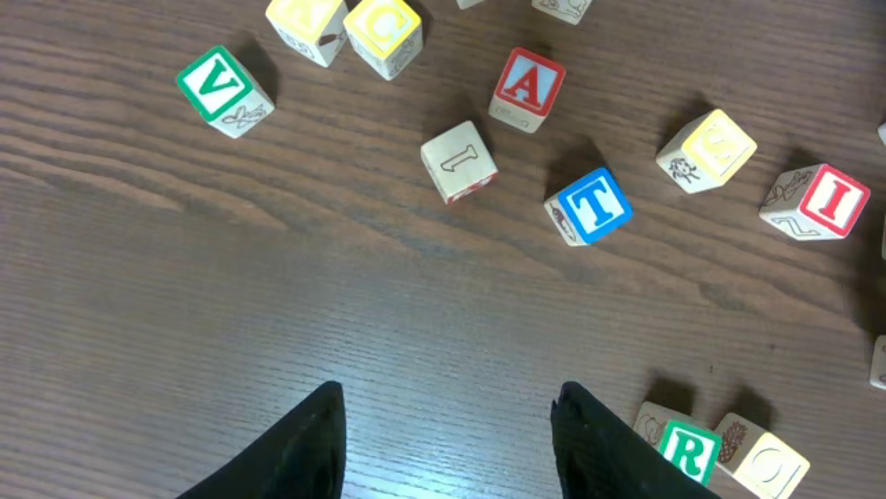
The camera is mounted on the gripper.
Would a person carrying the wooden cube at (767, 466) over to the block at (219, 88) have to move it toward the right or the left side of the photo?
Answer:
Left.
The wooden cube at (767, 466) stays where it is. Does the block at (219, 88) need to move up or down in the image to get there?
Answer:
Down.
